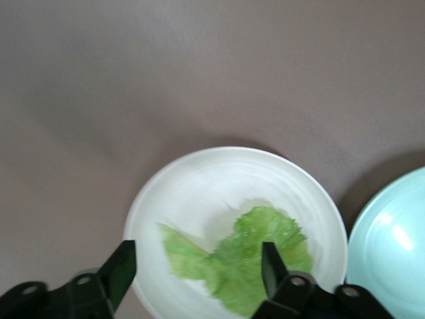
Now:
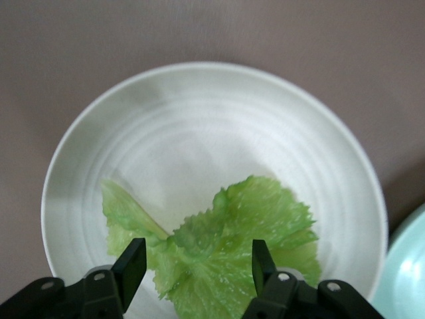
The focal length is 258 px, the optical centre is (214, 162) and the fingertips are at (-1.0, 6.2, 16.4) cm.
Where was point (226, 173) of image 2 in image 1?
[238, 206]
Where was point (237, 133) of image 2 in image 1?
[240, 180]
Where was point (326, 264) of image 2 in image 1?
[315, 254]
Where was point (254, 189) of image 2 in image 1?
[258, 214]
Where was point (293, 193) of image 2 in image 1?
[284, 211]
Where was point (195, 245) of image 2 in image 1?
[228, 257]
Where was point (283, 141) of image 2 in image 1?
[270, 180]
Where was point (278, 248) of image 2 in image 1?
[281, 249]
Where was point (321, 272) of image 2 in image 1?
[313, 259]
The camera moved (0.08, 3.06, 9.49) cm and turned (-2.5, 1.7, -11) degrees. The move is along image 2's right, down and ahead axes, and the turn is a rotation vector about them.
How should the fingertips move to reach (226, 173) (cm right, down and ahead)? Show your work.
In image 1: (238, 206)
Lens distortion: small
With the camera's turn undone = (238, 206) rotated by (2.5, -1.7, 11) degrees = (223, 197)
Parallax in y = 197 - 173 = 24 px
Pixels from centre = 197 - 162 = 35 px
Depth = (focal length * move down - pixels from centre * move ahead) / parallax = (258 * 3.06 - 35 * 9.49) / 24 = (789.48 - 332.15) / 24 = 457.33 / 24 = 19.1 cm
Right of the camera = (x - centre x) * depth / focal length = (226 - 214) * 19.1 / 258 = 0.9 cm
Down from the camera = (y - centre y) * depth / focal length = (173 - 162) * 19.1 / 258 = 0.8 cm
Offset = (right, down, depth) - fingertips = (0.9, 0.8, 19.1) - (-1.0, 6.2, 16.4) = (1.9, -5.4, 2.7) cm
Between the fingers? no
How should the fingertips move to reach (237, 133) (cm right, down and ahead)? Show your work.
In image 1: (240, 180)
Lens distortion: small
With the camera's turn undone = (240, 180) rotated by (2.5, -1.7, 11) degrees = (229, 173)
Parallax in y = 173 - 133 = 40 px
Pixels from centre = 173 - 162 = 11 px
Depth = (focal length * move down - pixels from centre * move ahead) / parallax = (258 * 3.06 - 11 * 9.49) / 40 = (789.48 - 104.39) / 40 = 685.09 / 40 = 17.1 cm
Right of the camera = (x - centre x) * depth / focal length = (237 - 214) * 17.1 / 258 = 1.5 cm
Down from the camera = (y - centre y) * depth / focal length = (133 - 162) * 17.1 / 258 = -1.9 cm
Offset = (right, down, depth) - fingertips = (1.5, -1.9, 17.1) - (-1.0, 6.2, 16.4) = (2.5, -8.1, 0.7) cm
Between the fingers? no
